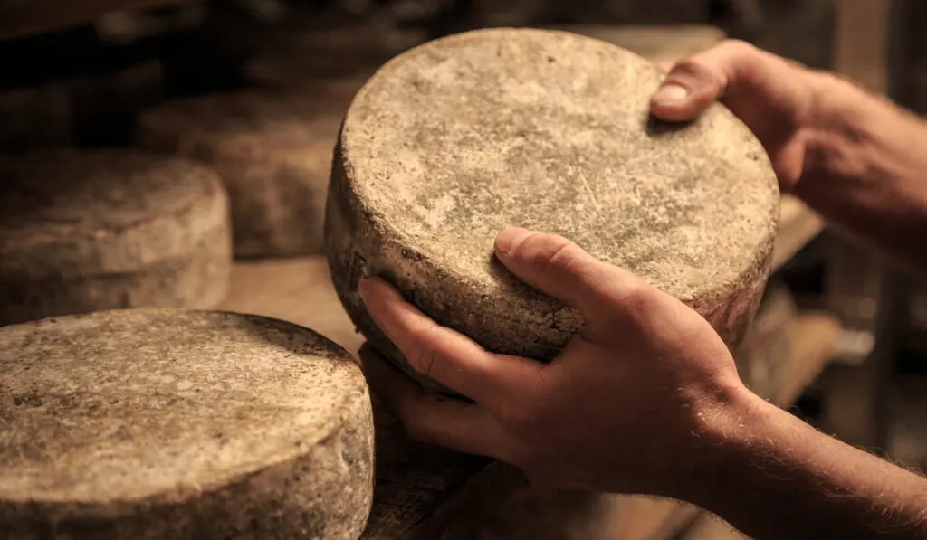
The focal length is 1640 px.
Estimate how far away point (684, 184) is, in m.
0.775
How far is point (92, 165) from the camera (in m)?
0.972
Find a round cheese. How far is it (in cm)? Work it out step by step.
Position in the image: (541, 177)
Endpoints: (334, 169), (775, 206)
Apparent span = sqrt((775 - 334)^2 + (206 - 169)^2) = 443 px
Actual span: about 20.5 cm
Distance from the camera = focal length * actual span / apparent span = 1640 * 20.5 / 443 = 75.9 cm
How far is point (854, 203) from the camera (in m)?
0.988
